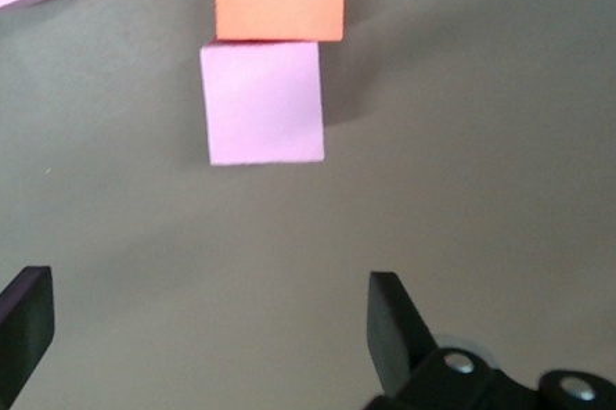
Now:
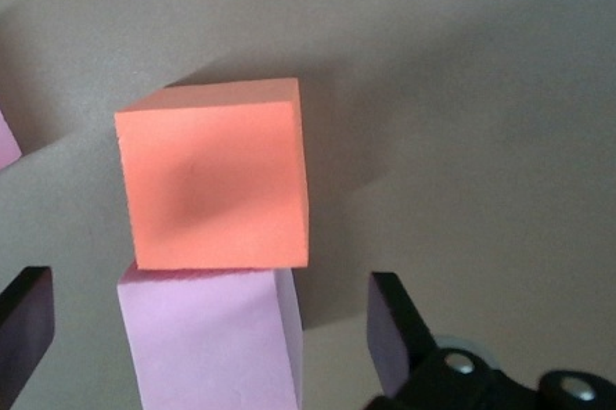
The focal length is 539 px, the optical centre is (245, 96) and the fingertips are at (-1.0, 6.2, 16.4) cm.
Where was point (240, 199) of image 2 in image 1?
out of view
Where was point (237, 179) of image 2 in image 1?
out of view
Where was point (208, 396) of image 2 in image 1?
[258, 137]
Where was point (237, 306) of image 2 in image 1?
[287, 67]
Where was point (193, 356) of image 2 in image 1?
[251, 105]
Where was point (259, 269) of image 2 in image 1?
[307, 40]
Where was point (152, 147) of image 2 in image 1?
out of view
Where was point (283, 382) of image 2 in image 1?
[314, 127]
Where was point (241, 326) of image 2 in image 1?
[289, 82]
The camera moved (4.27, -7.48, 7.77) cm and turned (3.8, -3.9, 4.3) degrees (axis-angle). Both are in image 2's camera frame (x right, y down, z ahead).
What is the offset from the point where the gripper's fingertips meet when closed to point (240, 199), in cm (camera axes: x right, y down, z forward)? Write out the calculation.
Same point in image 1: out of view, so can't triangulate
Depth ≈ 18.8 cm
Right of the camera = (x - centre x) × depth / focal length = (240 - 245) × 18.8 / 539 = -0.2 cm
Down from the camera = (y - centre y) × depth / focal length = (199 - 96) × 18.8 / 539 = 3.6 cm
From the fingertips = (right, down, depth) - fingertips = (-0.2, 3.6, 18.8) - (-1.0, 6.2, 16.4) = (0.8, -2.6, 2.4) cm
Would the fingertips close on that exact spot? no
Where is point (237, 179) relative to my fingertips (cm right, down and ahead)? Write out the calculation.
Same point in image 1: out of view, so can't triangulate
Depth ≈ 18.7 cm
Right of the camera = (x - centre x) × depth / focal length = (237 - 245) × 18.7 / 539 = -0.3 cm
Down from the camera = (y - centre y) × depth / focal length = (179 - 96) × 18.7 / 539 = 2.9 cm
From the fingertips = (right, down, depth) - fingertips = (-0.3, 2.9, 18.7) - (-1.0, 6.2, 16.4) = (0.7, -3.3, 2.3) cm
Would the fingertips close on that exact spot? no
